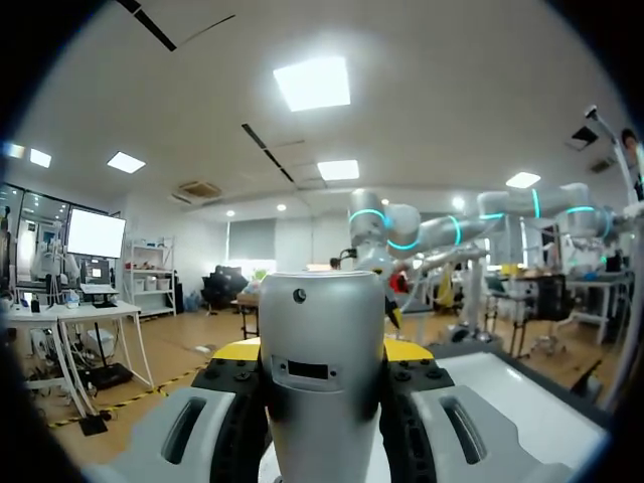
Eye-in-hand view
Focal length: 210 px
Q1. what depth is the inspection probe @ (322, 404) at
[m]
A1. 0.07

Q2. For this photo, is the point at (188, 322) or the point at (184, 233) closer to the camera?
A2. point at (188, 322)

Q3. How far from the camera would you say the point at (507, 240) is, in m?
A3. 3.61

Q4. What's the camera's distance to the point at (410, 206), in m?
A4. 0.60

Q5. At what distance from the camera does the point at (208, 163) appear, in m?
A5. 2.70

